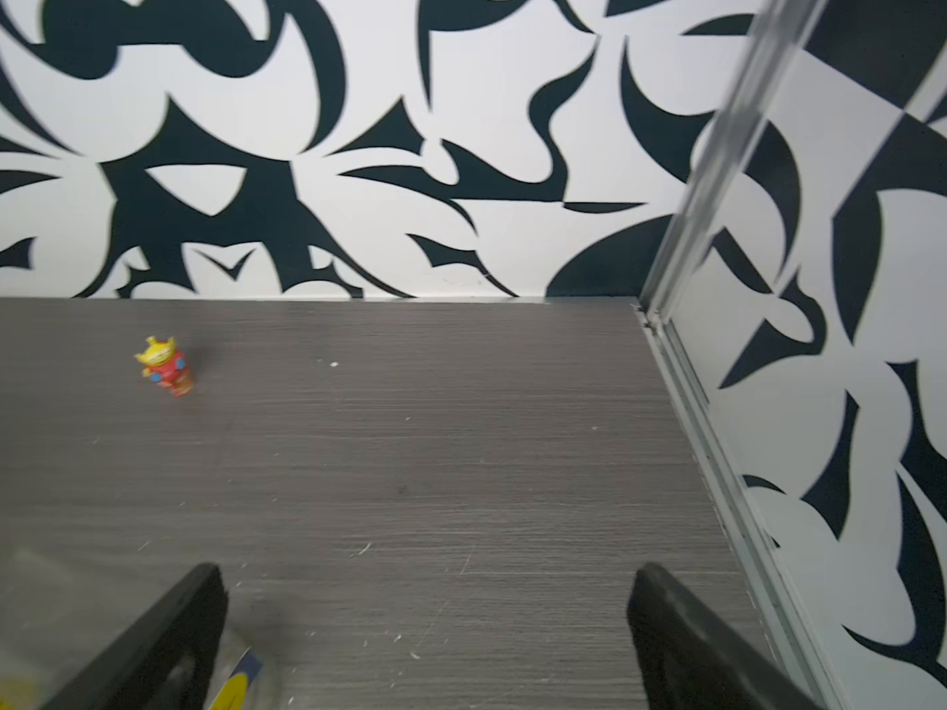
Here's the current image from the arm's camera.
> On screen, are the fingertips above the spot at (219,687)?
Yes
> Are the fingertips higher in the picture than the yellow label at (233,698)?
Yes
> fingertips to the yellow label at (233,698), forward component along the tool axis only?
3.0 inches
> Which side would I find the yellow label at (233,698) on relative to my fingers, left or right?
Left
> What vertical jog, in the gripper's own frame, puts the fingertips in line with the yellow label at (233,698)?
Down by 7.9 inches
